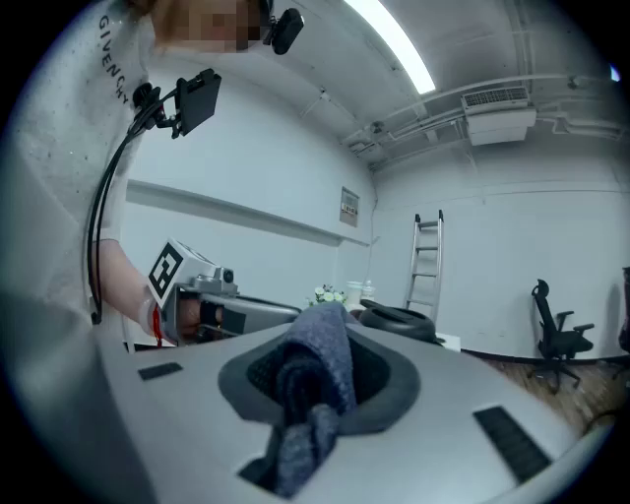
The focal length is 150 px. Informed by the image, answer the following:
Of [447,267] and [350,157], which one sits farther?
[350,157]

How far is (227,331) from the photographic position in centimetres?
13.0

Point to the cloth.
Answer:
(323,344)

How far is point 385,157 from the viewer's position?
238.1 centimetres

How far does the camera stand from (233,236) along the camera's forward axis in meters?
1.33

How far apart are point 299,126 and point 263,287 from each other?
6.905 ft

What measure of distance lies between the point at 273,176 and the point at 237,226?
643 mm

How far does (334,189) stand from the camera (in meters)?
2.02

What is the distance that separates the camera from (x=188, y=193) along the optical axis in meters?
0.98

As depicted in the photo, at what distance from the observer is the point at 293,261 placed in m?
1.75

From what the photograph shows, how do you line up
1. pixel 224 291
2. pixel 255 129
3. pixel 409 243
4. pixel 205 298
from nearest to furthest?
1. pixel 205 298
2. pixel 224 291
3. pixel 255 129
4. pixel 409 243

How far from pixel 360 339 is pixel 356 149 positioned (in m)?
2.90

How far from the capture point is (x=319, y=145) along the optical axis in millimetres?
1861

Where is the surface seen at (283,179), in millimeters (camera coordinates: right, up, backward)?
(-388, 782, -1531)

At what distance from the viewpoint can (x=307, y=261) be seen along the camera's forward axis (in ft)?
6.14

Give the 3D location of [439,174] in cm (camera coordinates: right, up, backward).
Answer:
(188.4, 118.4, -180.1)

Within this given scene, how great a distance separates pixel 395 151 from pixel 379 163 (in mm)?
401

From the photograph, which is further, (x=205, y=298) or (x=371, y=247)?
(x=371, y=247)
